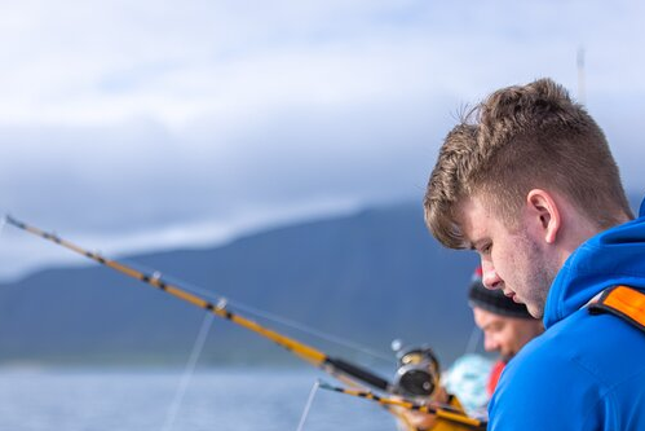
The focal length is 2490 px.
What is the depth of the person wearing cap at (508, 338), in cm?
444.5
